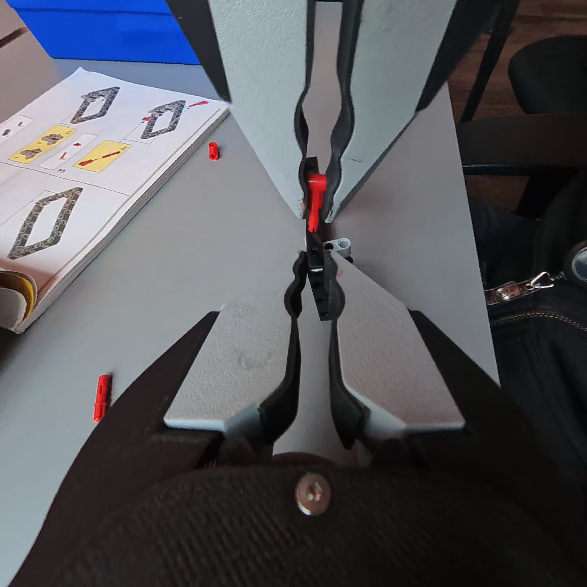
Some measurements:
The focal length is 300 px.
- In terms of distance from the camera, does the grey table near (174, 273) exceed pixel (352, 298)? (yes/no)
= yes
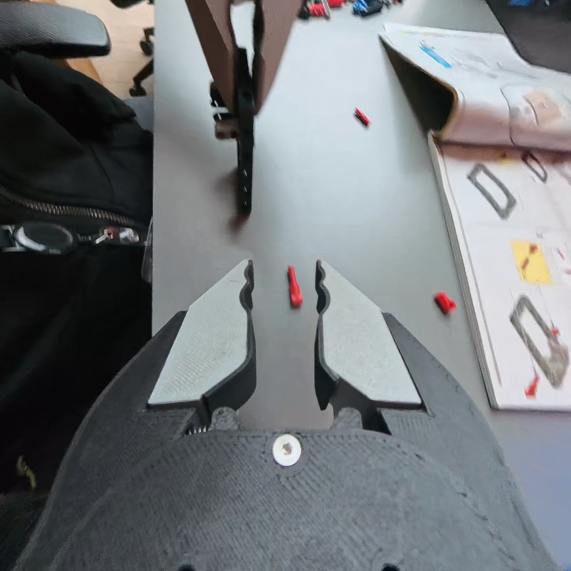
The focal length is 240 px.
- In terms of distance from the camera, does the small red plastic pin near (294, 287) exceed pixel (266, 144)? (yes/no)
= no
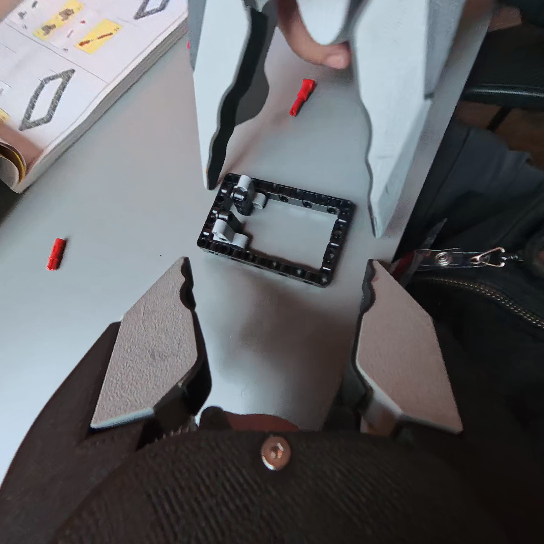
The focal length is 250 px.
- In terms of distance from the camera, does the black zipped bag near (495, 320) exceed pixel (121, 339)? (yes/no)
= yes
